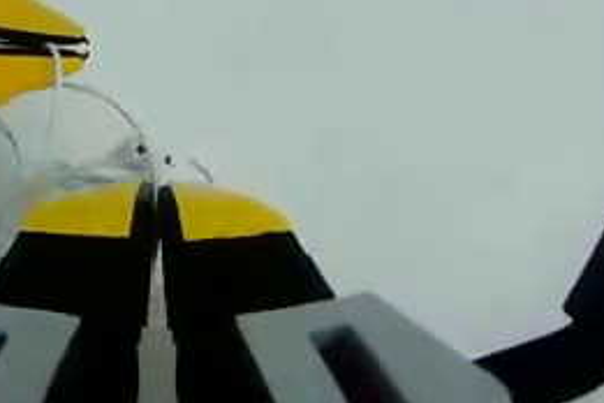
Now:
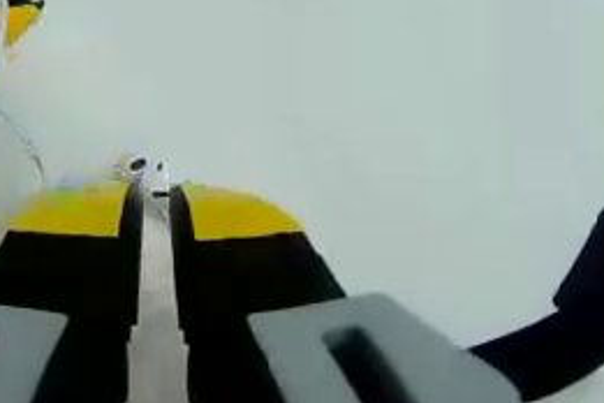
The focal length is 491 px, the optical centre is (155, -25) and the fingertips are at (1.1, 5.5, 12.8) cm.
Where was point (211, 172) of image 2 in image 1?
[205, 166]
